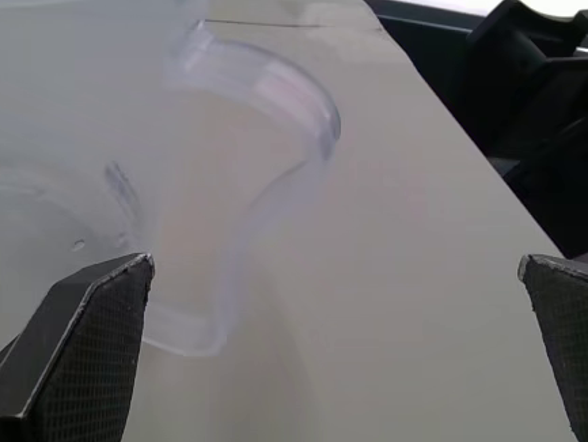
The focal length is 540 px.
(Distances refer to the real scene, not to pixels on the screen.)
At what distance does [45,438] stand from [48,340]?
0.038ft

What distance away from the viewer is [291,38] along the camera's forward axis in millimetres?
296

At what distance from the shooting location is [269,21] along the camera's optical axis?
300 millimetres

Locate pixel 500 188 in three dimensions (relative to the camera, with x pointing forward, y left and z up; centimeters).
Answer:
(27.5, -10.2, 1.6)

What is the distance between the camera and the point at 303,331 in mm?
161

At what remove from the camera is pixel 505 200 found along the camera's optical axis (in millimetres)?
269

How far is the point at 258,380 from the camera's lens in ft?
0.475

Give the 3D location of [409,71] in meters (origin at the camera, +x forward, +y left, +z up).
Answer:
(0.335, -0.070, 0.091)

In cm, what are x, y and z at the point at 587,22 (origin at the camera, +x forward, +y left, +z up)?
(81.4, -42.3, 28.7)

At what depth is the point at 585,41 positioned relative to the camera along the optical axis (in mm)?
836

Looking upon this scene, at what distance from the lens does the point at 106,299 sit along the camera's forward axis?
7.3 cm

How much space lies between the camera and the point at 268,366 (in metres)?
0.149

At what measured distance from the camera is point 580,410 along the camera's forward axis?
0.276 ft
